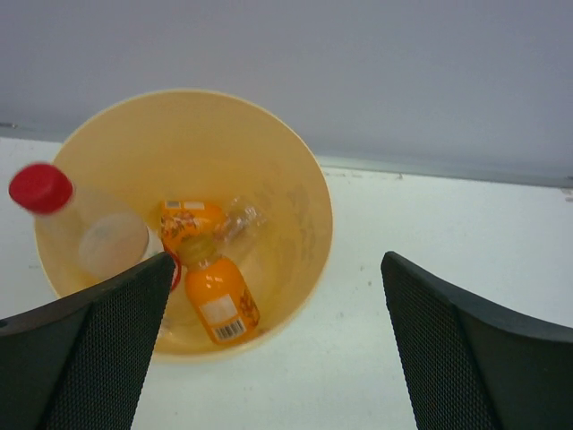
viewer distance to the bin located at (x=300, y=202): 0.368 m
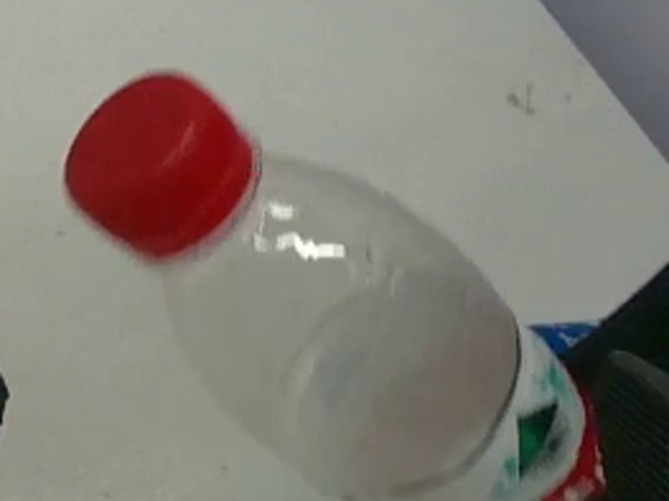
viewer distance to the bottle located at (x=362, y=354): 0.201 m
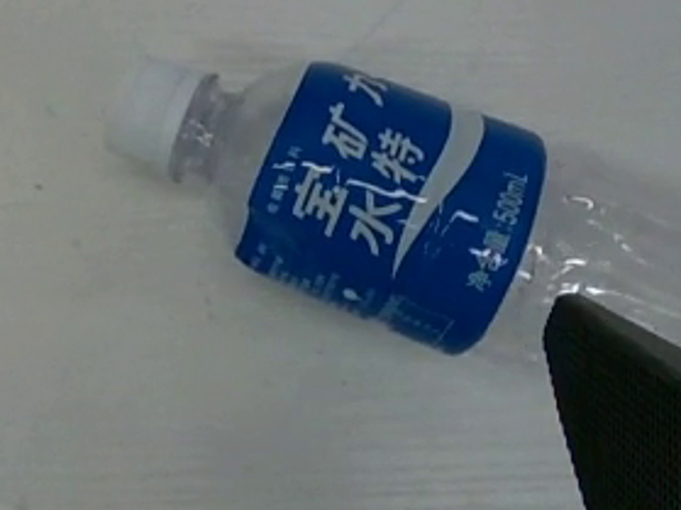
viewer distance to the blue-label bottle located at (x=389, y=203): 0.239 m
